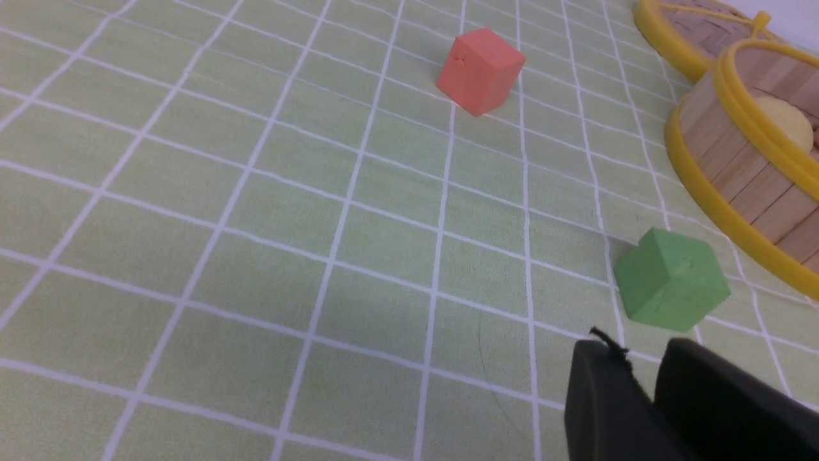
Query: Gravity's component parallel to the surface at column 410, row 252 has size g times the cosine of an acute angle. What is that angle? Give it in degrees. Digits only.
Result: 90
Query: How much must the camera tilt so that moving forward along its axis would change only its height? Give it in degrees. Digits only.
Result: 46
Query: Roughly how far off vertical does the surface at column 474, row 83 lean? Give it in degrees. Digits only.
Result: 3
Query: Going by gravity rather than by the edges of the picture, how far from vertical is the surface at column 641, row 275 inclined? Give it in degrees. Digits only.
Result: 0
